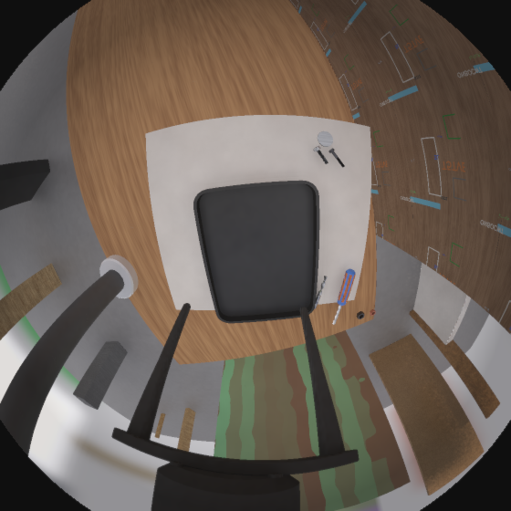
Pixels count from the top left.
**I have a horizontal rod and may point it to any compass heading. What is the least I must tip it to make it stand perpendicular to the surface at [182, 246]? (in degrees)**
Approx. 90 degrees

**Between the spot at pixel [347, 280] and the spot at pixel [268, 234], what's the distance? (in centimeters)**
Approx. 16.2 centimetres

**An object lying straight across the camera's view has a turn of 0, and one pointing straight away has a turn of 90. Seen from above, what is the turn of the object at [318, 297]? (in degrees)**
Approx. 81 degrees

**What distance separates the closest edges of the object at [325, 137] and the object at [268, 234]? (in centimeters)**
Approx. 6.3 centimetres

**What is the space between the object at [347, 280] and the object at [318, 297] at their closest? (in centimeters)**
Approx. 3.2 centimetres

